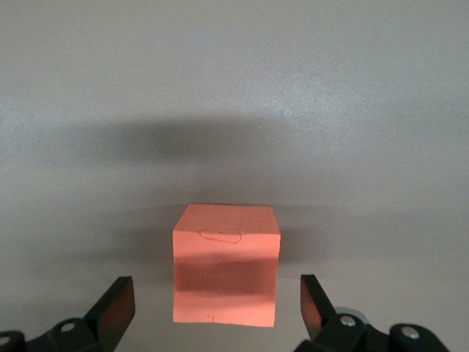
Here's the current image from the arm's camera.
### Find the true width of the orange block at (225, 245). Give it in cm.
The width of the orange block at (225, 245) is 6.1 centimeters.

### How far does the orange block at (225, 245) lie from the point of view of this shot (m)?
Seen from the camera, the orange block at (225, 245) lies at a depth of 0.169 meters.

